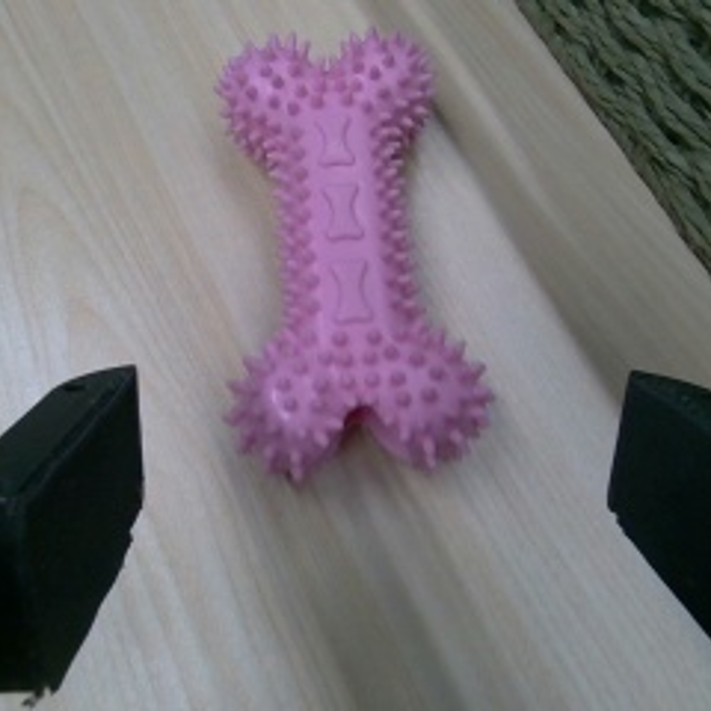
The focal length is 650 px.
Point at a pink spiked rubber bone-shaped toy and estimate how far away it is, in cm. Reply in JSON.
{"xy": [359, 362], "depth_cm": 13.9}
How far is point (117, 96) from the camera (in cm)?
20.1
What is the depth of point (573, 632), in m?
0.147
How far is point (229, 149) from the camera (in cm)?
19.3
